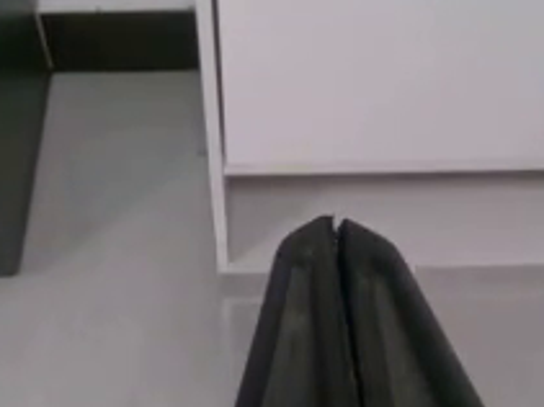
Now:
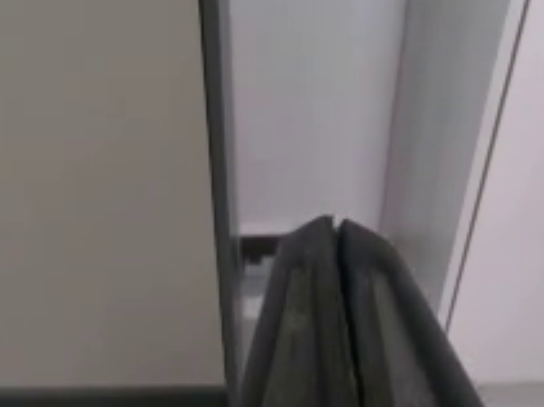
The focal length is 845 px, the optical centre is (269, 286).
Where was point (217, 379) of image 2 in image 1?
out of view
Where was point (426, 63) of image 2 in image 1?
out of view
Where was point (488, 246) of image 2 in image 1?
out of view
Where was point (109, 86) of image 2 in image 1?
out of view
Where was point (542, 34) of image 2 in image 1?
out of view
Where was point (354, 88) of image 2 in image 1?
out of view
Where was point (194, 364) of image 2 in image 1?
out of view
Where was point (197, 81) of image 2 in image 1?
out of view
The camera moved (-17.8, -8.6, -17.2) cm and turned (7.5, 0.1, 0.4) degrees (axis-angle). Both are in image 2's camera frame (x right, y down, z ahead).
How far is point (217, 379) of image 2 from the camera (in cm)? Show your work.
Match in image 1: out of view, so can't triangulate
Depth ≈ 74.4 cm
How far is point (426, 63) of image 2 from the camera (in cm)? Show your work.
Match in image 1: out of view, so can't triangulate
Depth ≈ 69.4 cm
